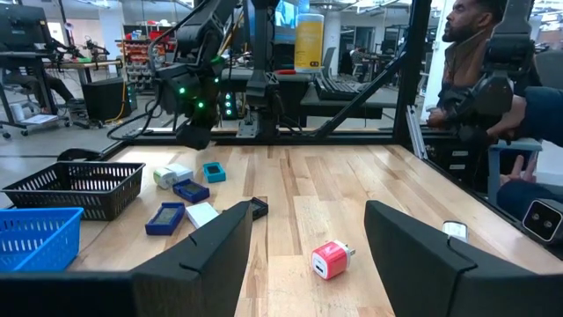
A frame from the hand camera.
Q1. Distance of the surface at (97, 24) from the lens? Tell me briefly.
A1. Depth: 3875 millimetres.

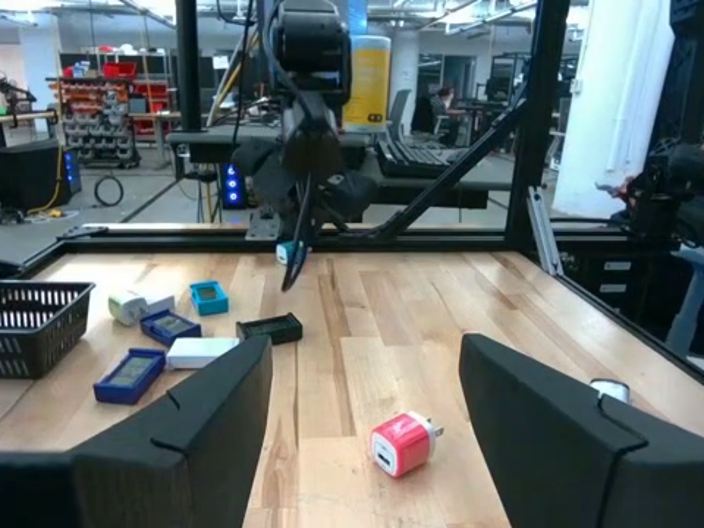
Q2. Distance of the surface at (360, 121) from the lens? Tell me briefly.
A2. Depth: 1166 millimetres.

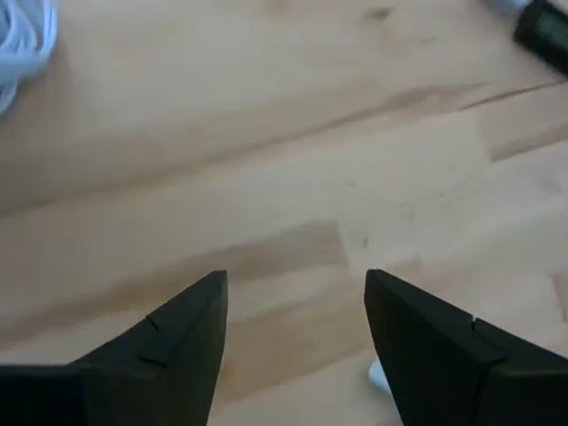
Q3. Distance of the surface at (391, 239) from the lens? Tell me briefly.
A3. Depth: 251 millimetres.

